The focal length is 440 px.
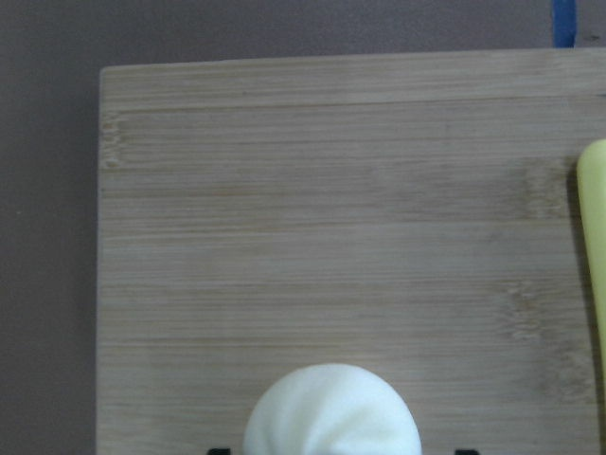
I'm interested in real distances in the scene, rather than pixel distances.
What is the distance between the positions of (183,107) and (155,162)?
0.079ft

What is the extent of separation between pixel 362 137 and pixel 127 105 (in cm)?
9.3

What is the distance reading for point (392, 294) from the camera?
0.164 meters

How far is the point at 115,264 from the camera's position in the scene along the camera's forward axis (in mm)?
171

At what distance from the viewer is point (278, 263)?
0.167 metres

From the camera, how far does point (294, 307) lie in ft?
0.545

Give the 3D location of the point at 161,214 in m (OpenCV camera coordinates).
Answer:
(-0.056, -0.004, 0.171)

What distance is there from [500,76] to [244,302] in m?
0.130

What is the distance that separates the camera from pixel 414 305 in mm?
163

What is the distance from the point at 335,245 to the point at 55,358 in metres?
0.120

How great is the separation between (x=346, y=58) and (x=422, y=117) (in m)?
0.037

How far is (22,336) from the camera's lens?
17.5 centimetres

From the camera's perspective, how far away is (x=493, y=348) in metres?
0.161

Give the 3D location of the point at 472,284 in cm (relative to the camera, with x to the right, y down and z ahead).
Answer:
(6.3, 2.2, 16.2)

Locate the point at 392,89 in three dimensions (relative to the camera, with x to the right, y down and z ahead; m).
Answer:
(0.034, -0.052, 0.168)

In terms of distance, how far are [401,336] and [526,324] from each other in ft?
0.151

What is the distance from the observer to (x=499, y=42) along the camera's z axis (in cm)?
17.3

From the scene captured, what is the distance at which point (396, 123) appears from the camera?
0.168 metres
